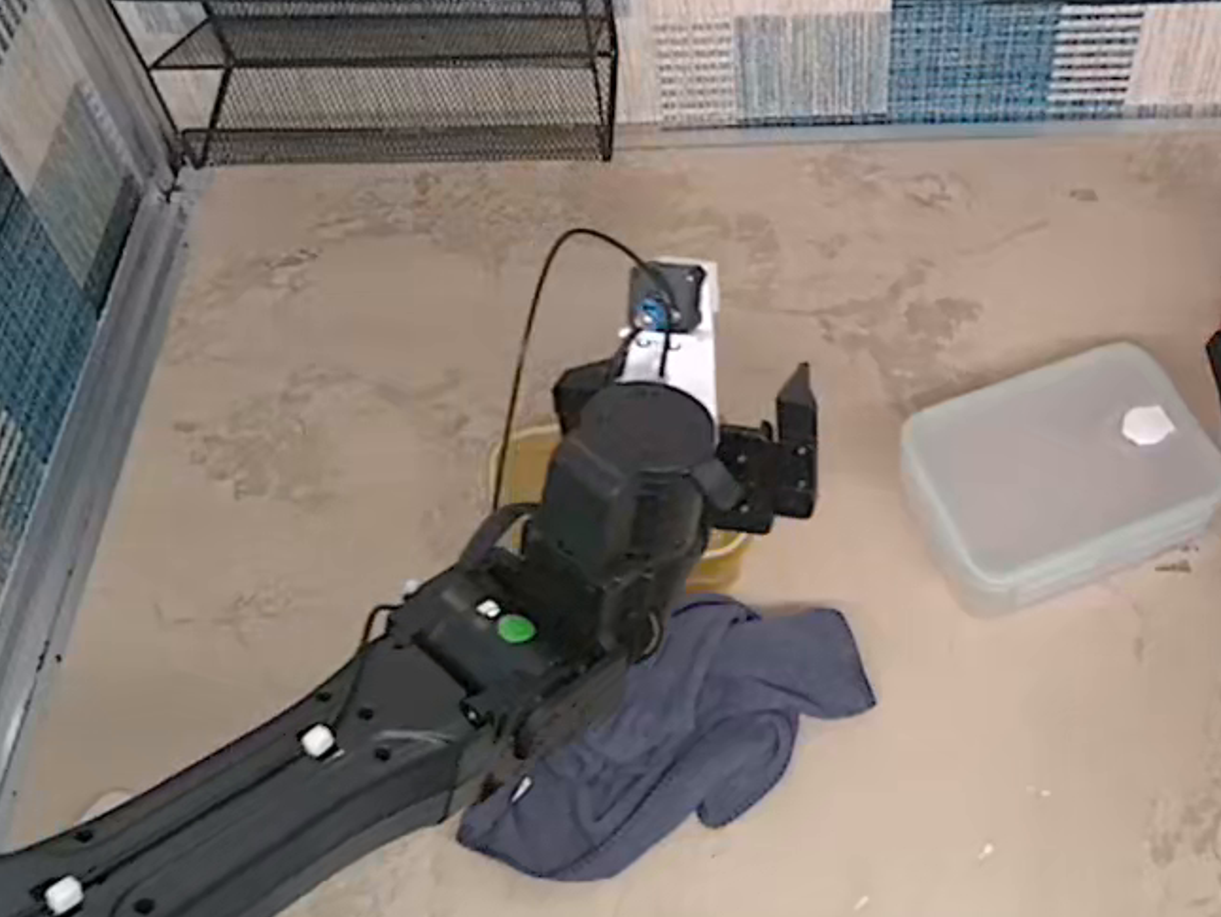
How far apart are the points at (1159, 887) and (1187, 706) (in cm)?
11.7
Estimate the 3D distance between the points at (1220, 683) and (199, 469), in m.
0.724
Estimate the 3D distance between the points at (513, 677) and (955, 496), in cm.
42.0
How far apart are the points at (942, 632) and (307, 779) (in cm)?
52.2
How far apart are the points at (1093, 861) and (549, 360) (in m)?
0.518
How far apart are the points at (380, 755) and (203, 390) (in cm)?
63.7
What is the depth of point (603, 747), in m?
0.855
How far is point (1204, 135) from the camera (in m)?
1.242
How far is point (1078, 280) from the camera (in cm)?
113.7
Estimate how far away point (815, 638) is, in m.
0.884
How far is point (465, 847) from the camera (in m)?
0.850
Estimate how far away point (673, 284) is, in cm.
67.3
